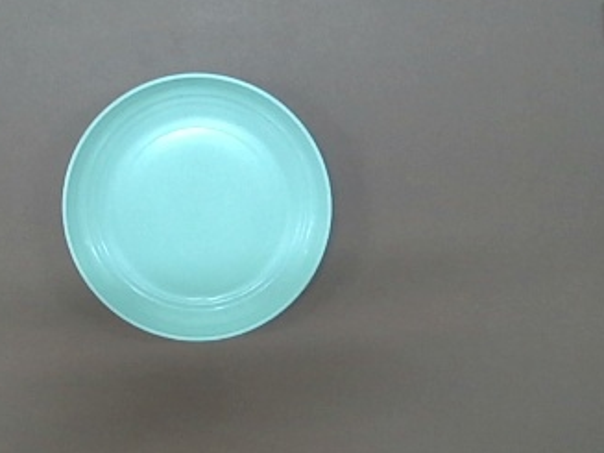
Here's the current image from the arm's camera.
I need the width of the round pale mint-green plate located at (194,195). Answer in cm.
about 19.6 cm
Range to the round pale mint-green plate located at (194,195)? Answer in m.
about 0.542 m
